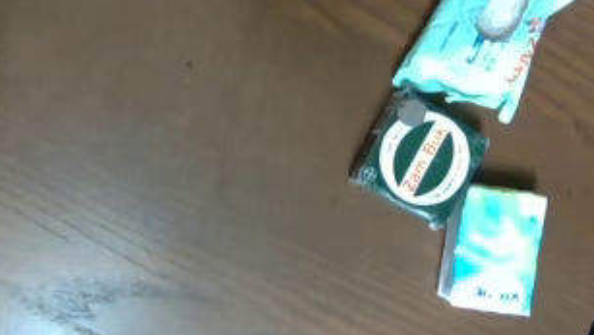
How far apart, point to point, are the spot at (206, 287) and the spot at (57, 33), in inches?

7.0 in.

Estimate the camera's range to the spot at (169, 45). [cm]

38.0 cm.

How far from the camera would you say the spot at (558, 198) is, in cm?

42.2 cm.

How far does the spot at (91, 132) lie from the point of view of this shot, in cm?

37.5 cm.

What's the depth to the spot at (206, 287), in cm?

39.0 cm.

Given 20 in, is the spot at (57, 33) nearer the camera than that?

Yes.

